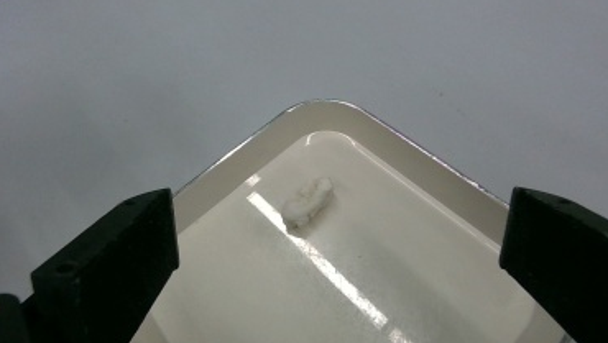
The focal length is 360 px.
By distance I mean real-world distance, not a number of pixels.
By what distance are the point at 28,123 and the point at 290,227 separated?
19.9cm

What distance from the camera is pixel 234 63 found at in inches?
9.72

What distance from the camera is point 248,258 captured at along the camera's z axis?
0.16 m

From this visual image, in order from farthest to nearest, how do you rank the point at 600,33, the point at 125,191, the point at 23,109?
the point at 23,109, the point at 600,33, the point at 125,191

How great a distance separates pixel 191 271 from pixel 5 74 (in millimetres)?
239

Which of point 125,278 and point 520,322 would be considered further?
point 520,322

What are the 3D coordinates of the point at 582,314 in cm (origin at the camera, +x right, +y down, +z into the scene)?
(5.5, 2.8, 7.0)

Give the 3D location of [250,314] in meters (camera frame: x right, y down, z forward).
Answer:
(-0.022, 0.060, 0.149)

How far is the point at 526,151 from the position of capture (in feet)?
0.59

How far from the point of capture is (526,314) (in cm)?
13.5

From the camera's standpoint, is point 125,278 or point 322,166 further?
point 322,166

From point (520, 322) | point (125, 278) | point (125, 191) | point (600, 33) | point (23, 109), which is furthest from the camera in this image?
point (23, 109)

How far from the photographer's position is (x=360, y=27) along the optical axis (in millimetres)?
251

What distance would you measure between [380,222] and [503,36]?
0.511 feet

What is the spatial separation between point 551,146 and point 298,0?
0.20m

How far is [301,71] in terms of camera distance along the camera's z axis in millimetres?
233

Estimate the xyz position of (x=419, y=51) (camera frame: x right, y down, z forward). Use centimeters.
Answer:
(7.4, -7.7, 22.9)

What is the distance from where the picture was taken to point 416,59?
8.87 inches

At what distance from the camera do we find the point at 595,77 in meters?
0.20

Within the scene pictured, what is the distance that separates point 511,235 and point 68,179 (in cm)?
22.4

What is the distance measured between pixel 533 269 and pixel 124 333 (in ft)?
0.29

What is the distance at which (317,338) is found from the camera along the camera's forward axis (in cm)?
14.0
